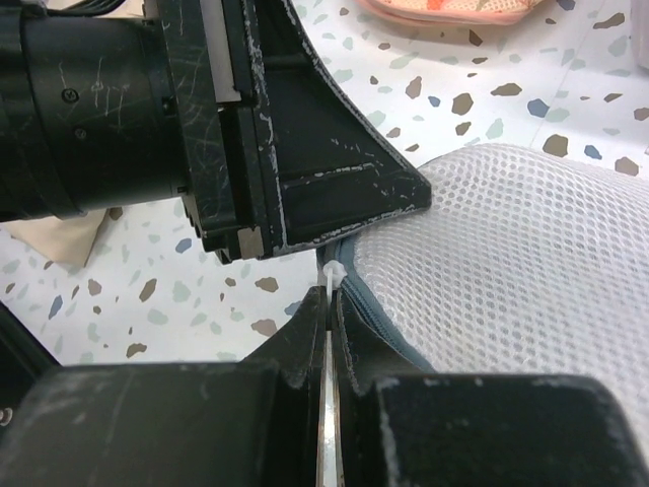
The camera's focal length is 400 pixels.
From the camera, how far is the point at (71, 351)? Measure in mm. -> 326 millimeters
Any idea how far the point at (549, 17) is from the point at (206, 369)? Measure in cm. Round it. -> 35 centimeters
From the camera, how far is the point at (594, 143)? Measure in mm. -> 243 millimeters
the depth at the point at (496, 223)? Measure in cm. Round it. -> 17 centimeters
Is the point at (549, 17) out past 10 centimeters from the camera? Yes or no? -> Yes
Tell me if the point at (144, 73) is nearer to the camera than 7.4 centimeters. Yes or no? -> No
